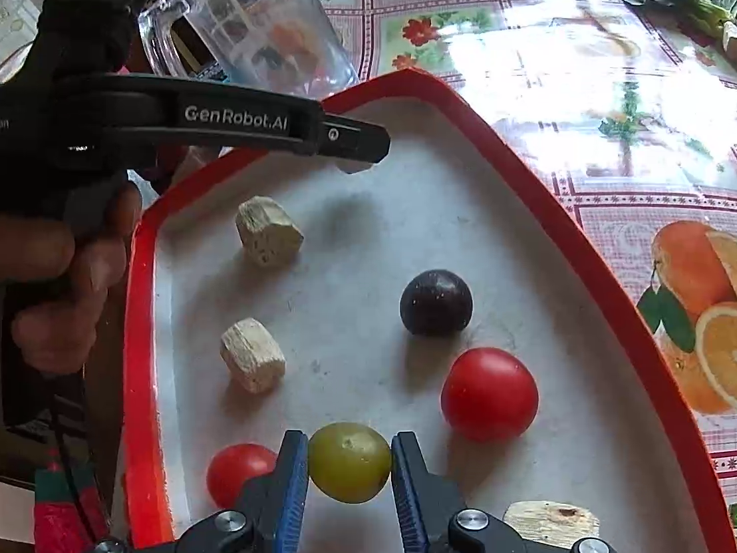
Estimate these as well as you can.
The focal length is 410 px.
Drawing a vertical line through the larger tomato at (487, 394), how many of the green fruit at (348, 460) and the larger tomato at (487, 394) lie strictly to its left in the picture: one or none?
One.

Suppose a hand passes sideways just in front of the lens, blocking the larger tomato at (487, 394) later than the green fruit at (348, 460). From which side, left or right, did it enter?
Left.

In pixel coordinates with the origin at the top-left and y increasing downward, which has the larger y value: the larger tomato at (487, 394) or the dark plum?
The larger tomato.

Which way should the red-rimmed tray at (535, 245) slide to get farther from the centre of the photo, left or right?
Right.

